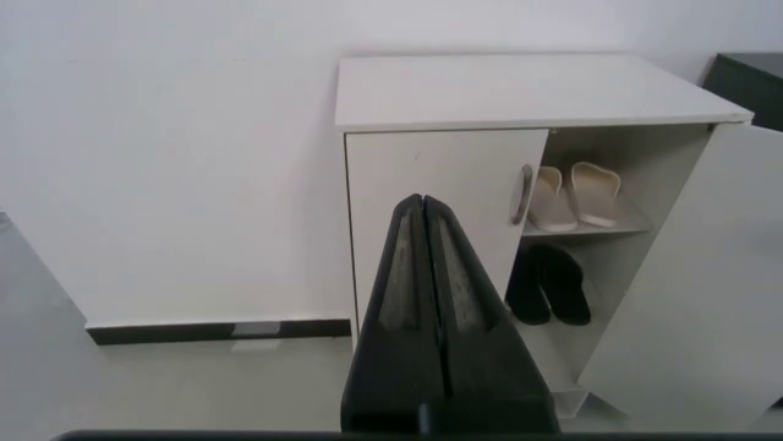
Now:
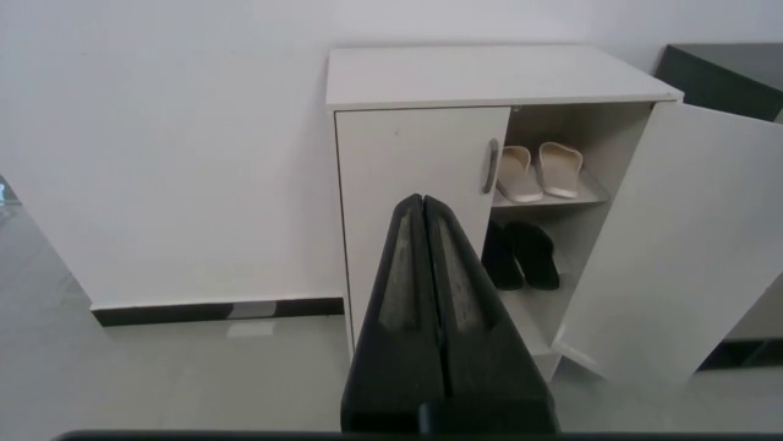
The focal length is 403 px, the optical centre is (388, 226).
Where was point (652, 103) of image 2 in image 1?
[713, 124]
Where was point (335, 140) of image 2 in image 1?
[346, 165]
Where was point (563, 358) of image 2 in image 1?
[590, 395]
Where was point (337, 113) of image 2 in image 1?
[347, 135]
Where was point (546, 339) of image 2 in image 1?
[572, 376]
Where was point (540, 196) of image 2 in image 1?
[574, 225]
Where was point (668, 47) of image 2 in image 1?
[719, 57]
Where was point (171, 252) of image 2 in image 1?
[170, 271]
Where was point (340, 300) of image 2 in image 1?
[347, 322]
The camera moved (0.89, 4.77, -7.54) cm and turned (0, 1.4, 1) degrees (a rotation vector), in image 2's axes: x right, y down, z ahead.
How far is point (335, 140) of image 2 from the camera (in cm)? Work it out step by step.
Match in image 1: (346, 165)
Lens distortion: small
Corrected for the turn = (346, 165) rotated by (0, -1.4, -1) degrees = (335, 166)
Disparity in y = 166 - 140 = 26 px
Pixels from centre = 166 - 226 = -60 px
Depth = (focal length * move down - pixels from centre * move ahead) / disparity = (403 * 4.77 - (-60) * (-7.54)) / 26 = (1922.31 - 452.4) / 26 = 1469.91 / 26 = 56.5 cm
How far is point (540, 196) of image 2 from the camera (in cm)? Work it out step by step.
Match in image 1: (574, 225)
Lens distortion: small
Corrected for the turn = (574, 225) rotated by (0, -1.4, -1) degrees = (562, 222)
Disparity in y = 222 - 196 = 26 px
Pixels from centre = 222 - 226 = -4 px
Depth = (focal length * move down - pixels from centre * move ahead) / disparity = (403 * 4.77 - (-4) * (-7.54)) / 26 = (1922.31 - 30.16) / 26 = 1892.15 / 26 = 72.8 cm
